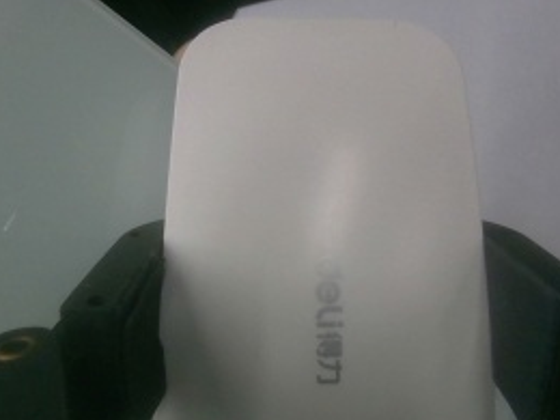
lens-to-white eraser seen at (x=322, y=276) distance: 85 mm
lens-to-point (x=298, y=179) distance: 90 mm
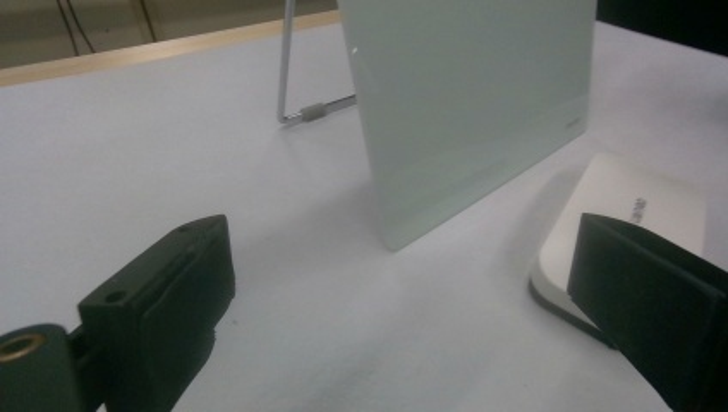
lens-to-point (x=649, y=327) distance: 71 mm
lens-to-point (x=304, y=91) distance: 352 mm
